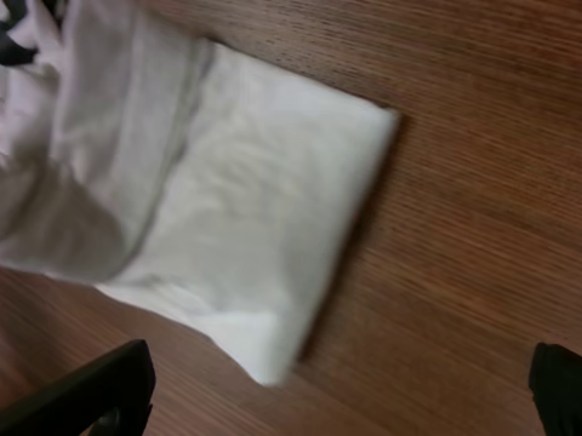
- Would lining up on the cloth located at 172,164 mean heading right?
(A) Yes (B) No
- B
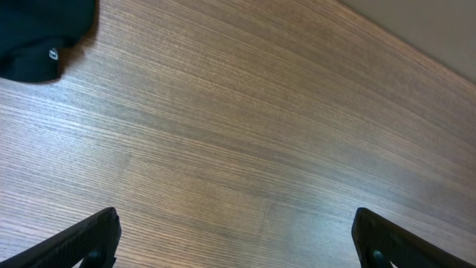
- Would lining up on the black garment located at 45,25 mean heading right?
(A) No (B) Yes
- A
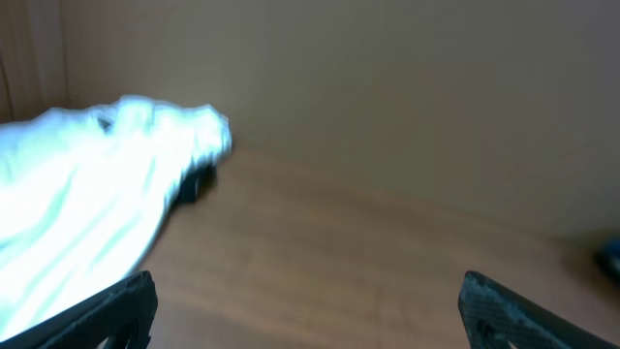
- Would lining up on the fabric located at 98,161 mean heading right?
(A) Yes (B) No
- B
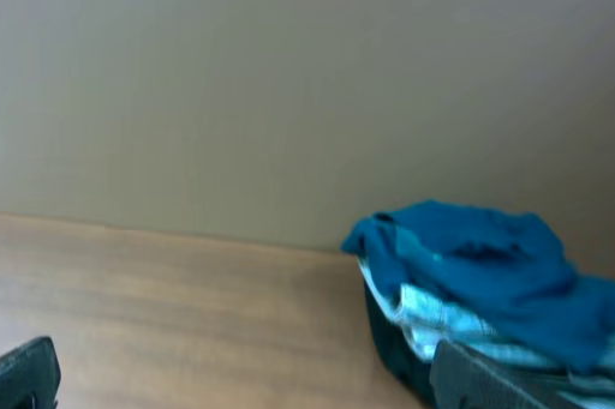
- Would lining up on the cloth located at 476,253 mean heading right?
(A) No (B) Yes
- B
